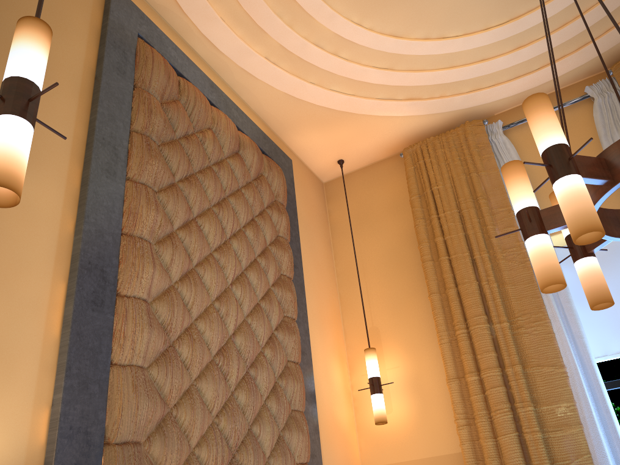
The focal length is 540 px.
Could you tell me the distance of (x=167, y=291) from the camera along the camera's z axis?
2486 mm

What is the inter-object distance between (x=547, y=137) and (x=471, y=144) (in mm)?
2628

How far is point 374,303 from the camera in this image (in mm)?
4327

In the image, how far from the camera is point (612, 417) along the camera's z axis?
316 cm

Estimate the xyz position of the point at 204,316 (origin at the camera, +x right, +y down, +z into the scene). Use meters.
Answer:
(-0.52, 0.41, 2.66)

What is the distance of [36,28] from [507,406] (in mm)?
3179

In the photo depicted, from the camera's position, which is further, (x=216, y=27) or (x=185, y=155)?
(x=216, y=27)

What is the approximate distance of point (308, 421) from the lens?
10.7ft

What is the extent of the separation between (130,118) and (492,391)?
105 inches

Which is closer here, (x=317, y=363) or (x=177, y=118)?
(x=177, y=118)

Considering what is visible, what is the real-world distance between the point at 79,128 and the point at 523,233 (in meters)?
1.93

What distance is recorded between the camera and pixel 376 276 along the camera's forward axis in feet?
14.5

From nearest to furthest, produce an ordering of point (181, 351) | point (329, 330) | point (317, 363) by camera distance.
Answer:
1. point (181, 351)
2. point (317, 363)
3. point (329, 330)

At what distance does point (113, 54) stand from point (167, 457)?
6.36 ft

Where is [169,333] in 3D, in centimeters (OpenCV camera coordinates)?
(-62, 45, 240)

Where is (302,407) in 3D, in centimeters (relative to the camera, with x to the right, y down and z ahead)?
(-4, 105, 321)

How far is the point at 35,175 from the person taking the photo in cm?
212

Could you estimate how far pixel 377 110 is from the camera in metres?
4.28

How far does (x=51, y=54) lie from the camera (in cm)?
243

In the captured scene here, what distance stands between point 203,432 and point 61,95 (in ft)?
5.28

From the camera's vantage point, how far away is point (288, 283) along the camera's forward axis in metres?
3.55

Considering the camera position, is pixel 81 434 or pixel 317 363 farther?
pixel 317 363

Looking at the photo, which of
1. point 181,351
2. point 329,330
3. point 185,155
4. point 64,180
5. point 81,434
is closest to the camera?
point 81,434
